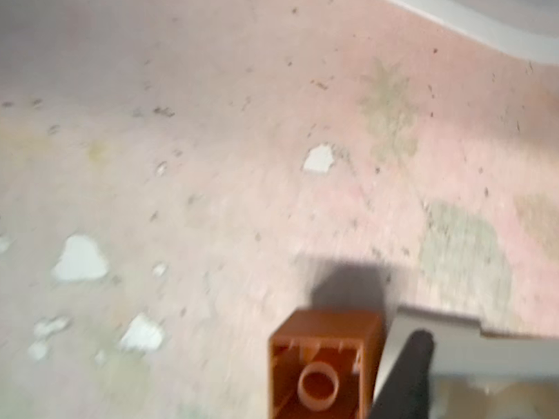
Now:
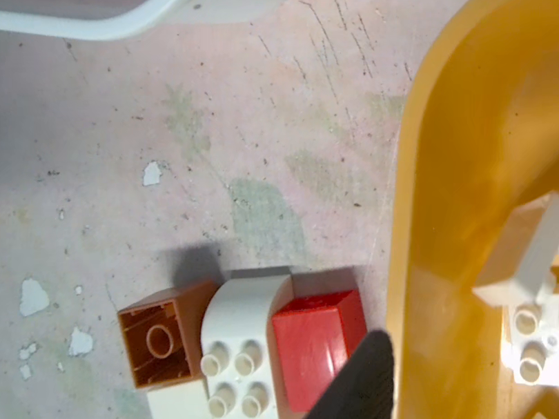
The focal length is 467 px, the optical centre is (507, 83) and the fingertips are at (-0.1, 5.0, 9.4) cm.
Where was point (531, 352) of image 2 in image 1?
out of view
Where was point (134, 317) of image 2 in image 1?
[289, 348]
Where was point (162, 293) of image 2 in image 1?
[309, 316]
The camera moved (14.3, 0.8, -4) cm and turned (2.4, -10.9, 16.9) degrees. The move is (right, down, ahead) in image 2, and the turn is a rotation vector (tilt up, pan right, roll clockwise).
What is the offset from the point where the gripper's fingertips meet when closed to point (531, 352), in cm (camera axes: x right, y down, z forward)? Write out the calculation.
Match in image 1: out of view, so can't triangulate
Depth by eye ~ 16.9 cm
Right of the camera ~ 0.8 cm
Down from the camera ~ 9.1 cm
Offset = (right, down, depth) - fingertips = (0.8, 9.1, 16.9) - (-0.1, 5.0, 9.4) = (0.9, 4.1, 7.5) cm
Between the fingers? no
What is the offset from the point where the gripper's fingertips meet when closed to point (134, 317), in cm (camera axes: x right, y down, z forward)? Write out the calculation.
Match in image 1: (289, 348)
Lens distortion: small
With the camera's turn undone = (289, 348) rotated by (-2.4, 10.9, -16.9) degrees = (469, 398)
Parallax in x = 469 - 134 = 335 px
Pixels from centre = 469 - 507 = -38 px
Depth = (focal length * move right - pixels from centre * move ahead) / parallax = (467 * 14.3 - (-38) * (-4)) / 335 = (6678.1 - 152) / 335 = 6526.1 / 335 = 19.5 cm
Right of the camera ~ -15.7 cm
Down from the camera ~ 9.1 cm
Offset = (right, down, depth) - fingertips = (-15.7, 9.1, 19.5) - (-0.1, 5.0, 9.4) = (-15.6, 4.1, 10.1) cm
Between the fingers? no
